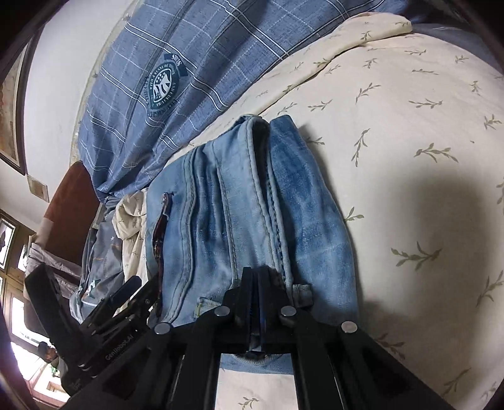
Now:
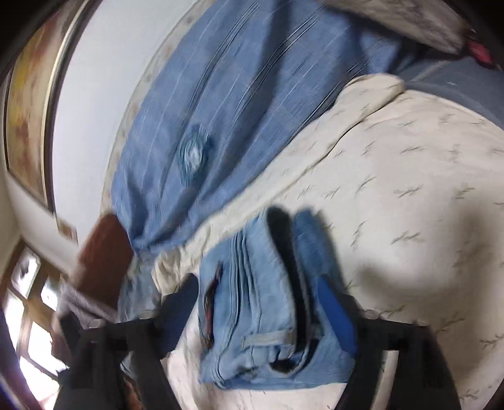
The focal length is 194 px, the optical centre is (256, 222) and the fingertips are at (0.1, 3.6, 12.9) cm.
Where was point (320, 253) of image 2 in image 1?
[307, 170]
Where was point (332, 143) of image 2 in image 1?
[324, 62]
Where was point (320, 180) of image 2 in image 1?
[306, 96]
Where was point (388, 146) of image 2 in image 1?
[394, 64]
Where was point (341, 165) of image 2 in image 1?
[334, 79]
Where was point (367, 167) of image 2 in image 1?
[369, 77]
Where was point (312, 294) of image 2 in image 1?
[294, 233]
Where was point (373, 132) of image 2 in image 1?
[375, 53]
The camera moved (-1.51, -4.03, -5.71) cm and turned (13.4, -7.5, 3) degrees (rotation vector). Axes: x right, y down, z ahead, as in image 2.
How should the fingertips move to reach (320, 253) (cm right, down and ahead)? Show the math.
Same point in image 1: (307, 170)
Lens distortion: too large to triangulate
Depth ≈ 17.6 cm
Right of the camera ≈ 6.1 cm
Down from the camera ≈ 3.0 cm
From the fingertips = (right, down, depth) − fingertips = (6.1, 3.0, 17.6) − (0.1, 3.6, 12.9) = (6.0, -0.6, 4.7) cm
Between the fingers? no
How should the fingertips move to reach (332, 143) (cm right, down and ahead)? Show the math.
Same point in image 1: (324, 62)
Lens distortion: too large to triangulate
Depth ≈ 24.8 cm
Right of the camera ≈ 11.1 cm
Down from the camera ≈ -11.4 cm
From the fingertips = (right, down, depth) − fingertips = (11.1, -11.4, 24.8) − (0.1, 3.6, 12.9) = (11.0, -15.0, 11.9) cm
Between the fingers? no
